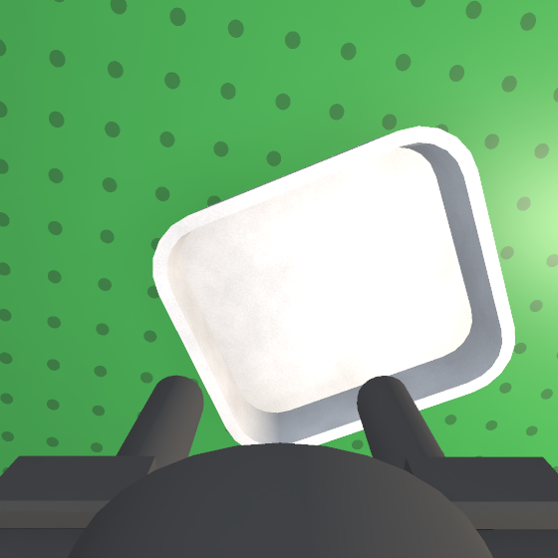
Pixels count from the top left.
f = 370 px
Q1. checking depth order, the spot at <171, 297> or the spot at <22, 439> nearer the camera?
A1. The spot at <171, 297>

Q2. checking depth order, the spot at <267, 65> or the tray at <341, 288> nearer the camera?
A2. The spot at <267, 65>

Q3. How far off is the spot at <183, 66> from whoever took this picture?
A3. Approx. 18.1 centimetres

